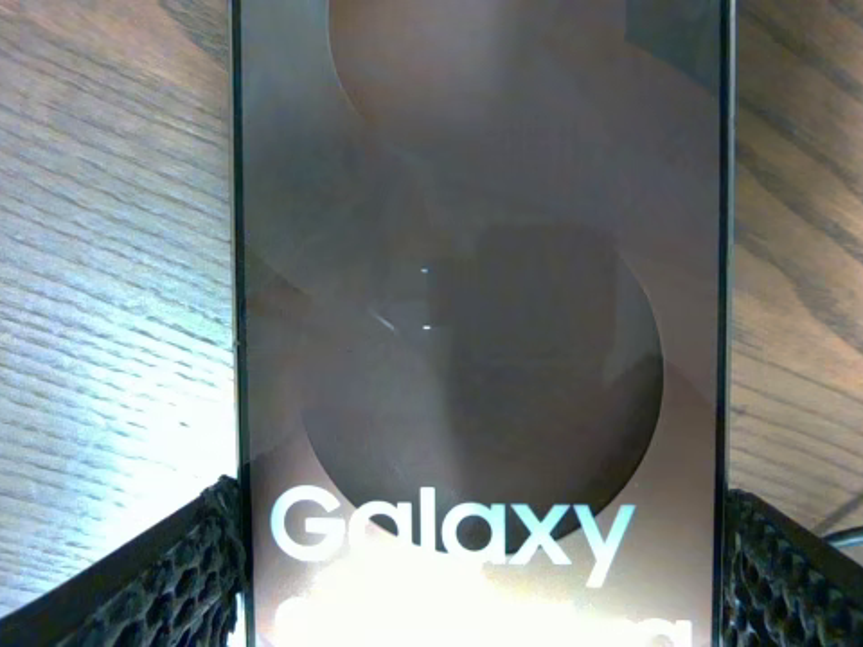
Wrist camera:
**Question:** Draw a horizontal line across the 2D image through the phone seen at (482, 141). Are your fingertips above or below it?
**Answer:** The fingertips appear below the phone seen at (482, 141) in the 2D image.

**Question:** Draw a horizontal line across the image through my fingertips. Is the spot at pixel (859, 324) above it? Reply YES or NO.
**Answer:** YES.

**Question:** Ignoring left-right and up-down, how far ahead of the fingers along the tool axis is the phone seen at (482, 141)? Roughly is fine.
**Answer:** About 0.02 meters, forward only.

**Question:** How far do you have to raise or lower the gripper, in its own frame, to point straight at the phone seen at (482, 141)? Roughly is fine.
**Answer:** Go 0.06 meters up.

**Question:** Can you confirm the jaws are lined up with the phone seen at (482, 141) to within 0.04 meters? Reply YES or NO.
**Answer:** NO.

